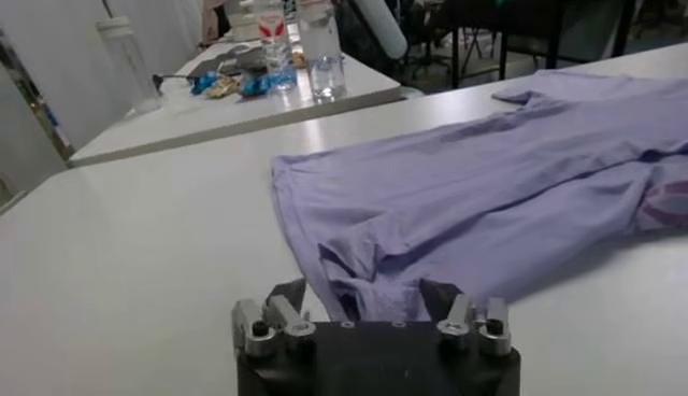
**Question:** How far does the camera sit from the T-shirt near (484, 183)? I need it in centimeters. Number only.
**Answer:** 32.0

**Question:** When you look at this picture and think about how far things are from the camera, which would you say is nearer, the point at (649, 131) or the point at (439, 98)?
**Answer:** point at (649, 131)

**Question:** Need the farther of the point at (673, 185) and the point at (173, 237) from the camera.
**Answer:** point at (173, 237)

